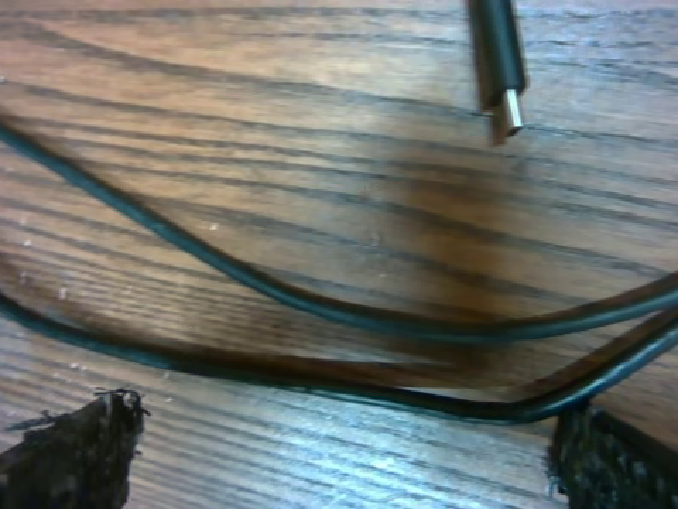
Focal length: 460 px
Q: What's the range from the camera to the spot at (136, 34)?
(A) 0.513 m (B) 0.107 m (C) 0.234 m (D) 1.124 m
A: B
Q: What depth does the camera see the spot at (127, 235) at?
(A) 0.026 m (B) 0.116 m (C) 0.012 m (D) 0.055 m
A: B
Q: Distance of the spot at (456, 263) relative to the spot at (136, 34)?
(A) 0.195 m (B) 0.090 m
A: B
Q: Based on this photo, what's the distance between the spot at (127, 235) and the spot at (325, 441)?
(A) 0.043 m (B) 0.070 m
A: B
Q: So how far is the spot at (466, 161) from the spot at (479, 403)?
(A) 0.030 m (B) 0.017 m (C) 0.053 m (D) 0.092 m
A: C
